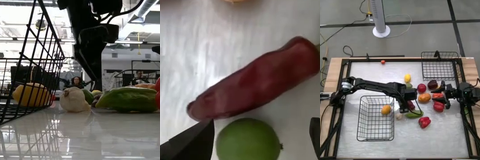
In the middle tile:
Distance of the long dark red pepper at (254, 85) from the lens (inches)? About 5.5 inches.
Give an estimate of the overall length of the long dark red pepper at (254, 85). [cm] Roughly 11.6 centimeters at its longest.
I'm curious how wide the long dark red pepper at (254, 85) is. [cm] I'd estimate 3.5 centimeters.
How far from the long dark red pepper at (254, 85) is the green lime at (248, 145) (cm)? Roughly 4.6 centimeters.
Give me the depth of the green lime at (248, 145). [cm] I'd say 13.9 centimeters.
